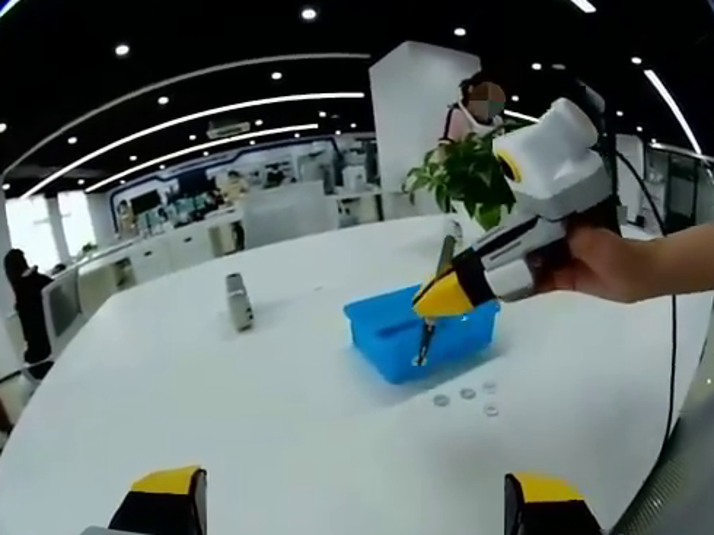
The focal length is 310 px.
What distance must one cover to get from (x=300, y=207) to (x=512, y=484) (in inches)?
68.85

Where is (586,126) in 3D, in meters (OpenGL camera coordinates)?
(0.149, 0.104, -0.148)

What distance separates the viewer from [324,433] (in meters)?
0.256

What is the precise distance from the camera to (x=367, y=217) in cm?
402.8

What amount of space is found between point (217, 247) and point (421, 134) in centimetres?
229.7

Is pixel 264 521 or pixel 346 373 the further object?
pixel 346 373

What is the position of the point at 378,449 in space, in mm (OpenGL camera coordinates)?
(19, -156, -232)

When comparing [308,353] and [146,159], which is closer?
[308,353]

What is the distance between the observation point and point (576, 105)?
0.495ft

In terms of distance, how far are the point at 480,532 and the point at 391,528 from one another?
2.57 inches

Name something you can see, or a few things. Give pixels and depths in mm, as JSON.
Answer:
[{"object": "washers", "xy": [465, 394], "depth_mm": 285}]

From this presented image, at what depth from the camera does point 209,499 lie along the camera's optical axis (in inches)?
7.21

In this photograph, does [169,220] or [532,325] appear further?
[169,220]

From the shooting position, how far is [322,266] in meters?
0.759

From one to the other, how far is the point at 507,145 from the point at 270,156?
208.29 inches

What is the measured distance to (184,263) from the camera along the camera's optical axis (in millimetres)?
2321

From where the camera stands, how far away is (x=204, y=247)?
2377 mm

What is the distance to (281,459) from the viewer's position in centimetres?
22.8
